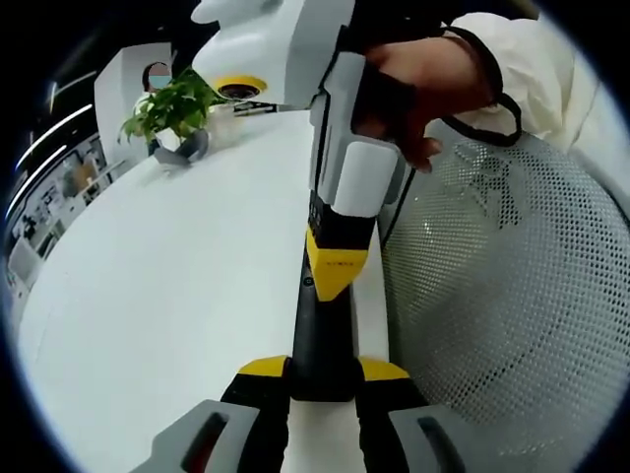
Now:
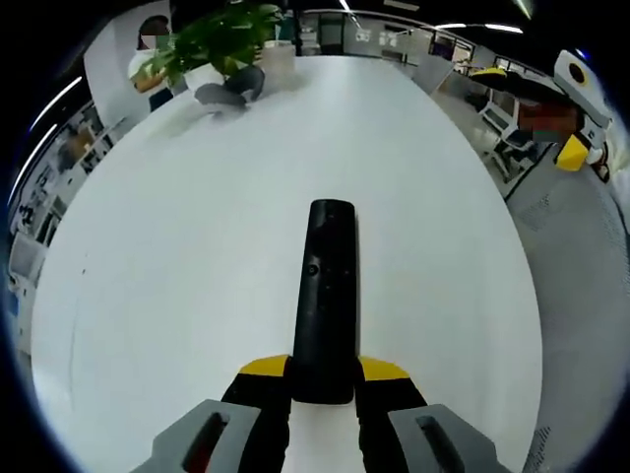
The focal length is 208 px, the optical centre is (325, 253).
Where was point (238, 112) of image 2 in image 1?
[186, 170]
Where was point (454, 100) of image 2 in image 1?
hidden
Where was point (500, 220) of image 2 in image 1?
hidden
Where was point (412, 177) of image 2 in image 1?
[258, 205]
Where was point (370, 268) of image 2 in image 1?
[181, 270]
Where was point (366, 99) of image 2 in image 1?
[281, 148]
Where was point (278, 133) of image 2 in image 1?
[191, 186]
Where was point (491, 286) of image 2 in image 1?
[288, 289]
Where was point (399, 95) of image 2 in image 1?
hidden
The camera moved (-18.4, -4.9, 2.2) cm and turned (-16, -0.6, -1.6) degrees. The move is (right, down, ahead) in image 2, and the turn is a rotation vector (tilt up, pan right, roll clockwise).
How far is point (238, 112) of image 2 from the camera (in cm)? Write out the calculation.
Match in image 1: (186, 170)
Lens distortion: too large to triangulate
Estimated depth ≈ 32.2 cm
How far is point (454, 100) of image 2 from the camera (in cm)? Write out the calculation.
Match in image 1: hidden, so can't triangulate
Estimated depth ≈ 283.7 cm
